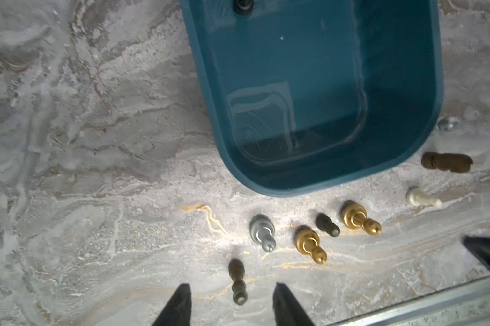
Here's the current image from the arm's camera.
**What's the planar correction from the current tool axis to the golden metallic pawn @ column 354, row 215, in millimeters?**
right by 119, then down by 41

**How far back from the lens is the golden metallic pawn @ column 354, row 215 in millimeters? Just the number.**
213

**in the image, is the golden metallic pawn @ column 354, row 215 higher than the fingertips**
yes

